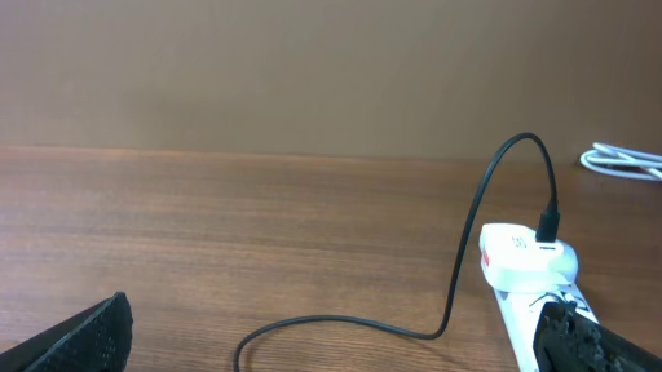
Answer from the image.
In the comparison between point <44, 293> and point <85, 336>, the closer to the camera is point <85, 336>.
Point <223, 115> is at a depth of 63 cm.
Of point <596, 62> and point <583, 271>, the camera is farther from point <596, 62>.
